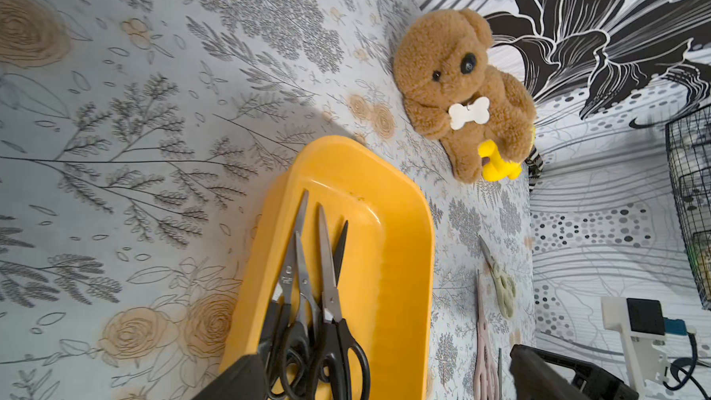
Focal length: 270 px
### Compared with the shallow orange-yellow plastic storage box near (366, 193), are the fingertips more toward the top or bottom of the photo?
Bottom

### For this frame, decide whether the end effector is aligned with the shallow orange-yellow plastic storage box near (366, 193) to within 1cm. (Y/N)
N

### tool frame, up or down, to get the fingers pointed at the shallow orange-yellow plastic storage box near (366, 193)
Down

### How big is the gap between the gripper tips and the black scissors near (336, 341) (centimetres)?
Roughly 13.5cm

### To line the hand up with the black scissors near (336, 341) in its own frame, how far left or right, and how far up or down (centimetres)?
Left: 3.7cm, down: 9.6cm

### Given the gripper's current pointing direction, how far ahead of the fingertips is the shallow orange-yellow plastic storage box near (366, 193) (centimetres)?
Roughly 19.5cm

